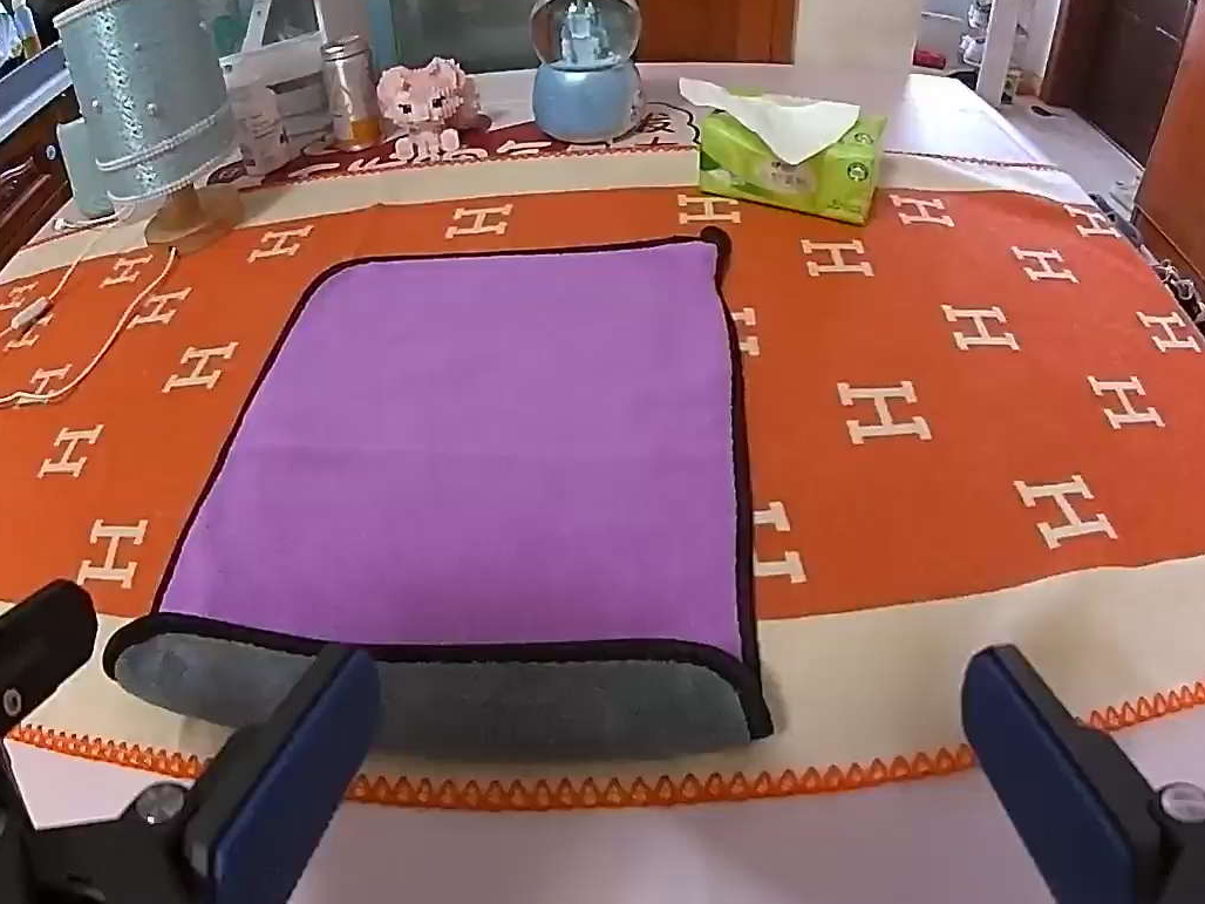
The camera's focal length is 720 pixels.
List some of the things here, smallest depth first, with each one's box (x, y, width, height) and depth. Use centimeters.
- purple towel: [159, 238, 610, 508]; 35.3 cm
- green tissue pack: [699, 109, 186, 115]; 48.8 cm
- metal can: [322, 35, 59, 110]; 57.3 cm
- pink plush toy: [377, 57, 109, 105]; 57.6 cm

